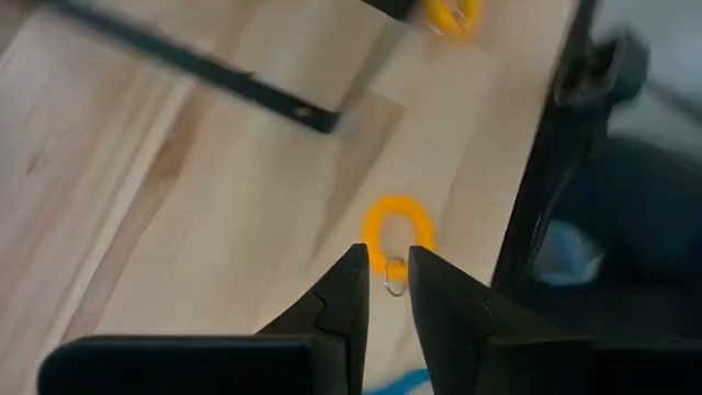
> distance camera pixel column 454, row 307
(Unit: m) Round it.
0.07 m.
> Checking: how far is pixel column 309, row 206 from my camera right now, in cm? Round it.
21 cm.
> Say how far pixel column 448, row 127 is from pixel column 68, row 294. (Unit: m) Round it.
0.24 m.
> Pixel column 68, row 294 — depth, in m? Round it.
0.18 m.
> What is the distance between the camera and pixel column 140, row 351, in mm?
35 mm.
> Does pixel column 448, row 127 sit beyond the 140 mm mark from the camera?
Yes.
